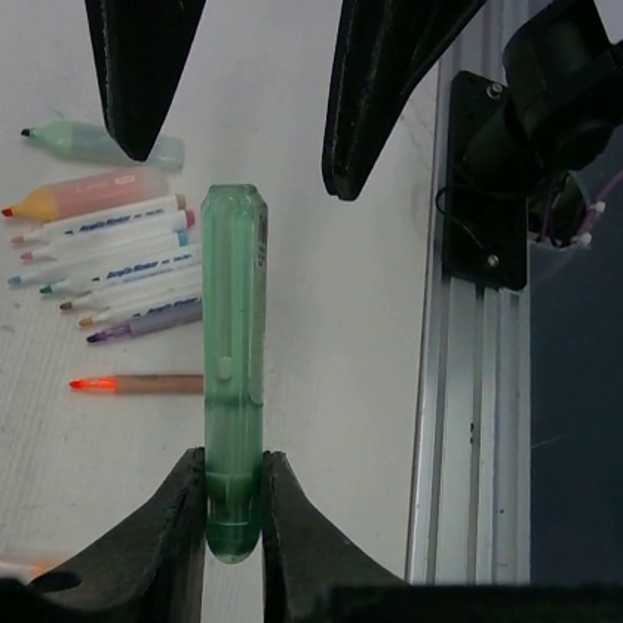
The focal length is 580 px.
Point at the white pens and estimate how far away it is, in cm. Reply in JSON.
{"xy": [122, 232], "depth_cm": 36.4}
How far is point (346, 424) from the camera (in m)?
0.381
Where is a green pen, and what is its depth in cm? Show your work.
Location: (235, 341)
Endpoints: (235, 184), (235, 562)
Apparent size = 562 − 184 = 378 px
Actual size ≈ 8.3 cm
Depth = focal length × actual size / apparent size = 580 × 8.3 / 378 = 12.7 cm
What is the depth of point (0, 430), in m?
0.319
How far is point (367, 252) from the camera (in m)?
0.426
